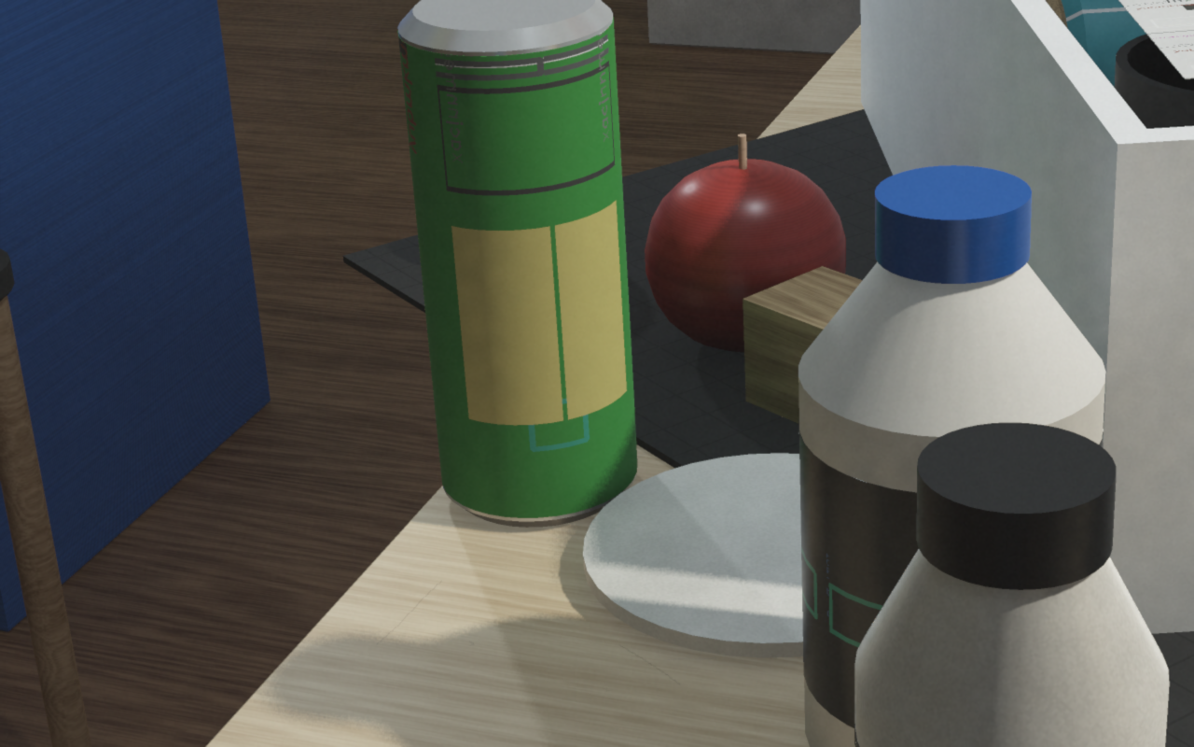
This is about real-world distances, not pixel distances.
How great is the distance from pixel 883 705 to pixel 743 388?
0.973ft

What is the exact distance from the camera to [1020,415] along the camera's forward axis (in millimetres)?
408

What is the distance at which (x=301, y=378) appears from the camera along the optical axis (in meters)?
2.352

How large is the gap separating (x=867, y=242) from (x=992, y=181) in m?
0.305

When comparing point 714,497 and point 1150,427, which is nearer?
point 1150,427

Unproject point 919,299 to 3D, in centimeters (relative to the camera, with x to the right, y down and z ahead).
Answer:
(6.2, -1.4, 41.4)

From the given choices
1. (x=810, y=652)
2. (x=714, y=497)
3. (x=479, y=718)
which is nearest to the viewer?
(x=810, y=652)

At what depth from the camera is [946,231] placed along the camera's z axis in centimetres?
40.6

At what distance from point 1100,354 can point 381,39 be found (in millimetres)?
3138

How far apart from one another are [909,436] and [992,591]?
3.40 inches

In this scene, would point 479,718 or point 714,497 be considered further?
point 714,497

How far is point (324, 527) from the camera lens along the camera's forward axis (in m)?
2.045

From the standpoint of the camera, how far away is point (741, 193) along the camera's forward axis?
2.049 feet

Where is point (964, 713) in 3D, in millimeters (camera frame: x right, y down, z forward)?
(56, 51, 327)

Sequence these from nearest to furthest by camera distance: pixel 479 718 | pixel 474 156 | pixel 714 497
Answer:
1. pixel 479 718
2. pixel 474 156
3. pixel 714 497

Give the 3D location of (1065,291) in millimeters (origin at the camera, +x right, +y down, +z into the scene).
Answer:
(110, -19, 507)

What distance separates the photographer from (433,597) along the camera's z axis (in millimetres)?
537

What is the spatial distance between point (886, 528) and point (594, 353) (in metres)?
0.144

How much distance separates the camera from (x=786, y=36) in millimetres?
3329

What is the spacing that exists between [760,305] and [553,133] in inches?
4.28

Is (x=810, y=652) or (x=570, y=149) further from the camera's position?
(x=570, y=149)

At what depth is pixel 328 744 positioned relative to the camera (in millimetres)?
482

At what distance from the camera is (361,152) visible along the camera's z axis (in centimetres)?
302.4
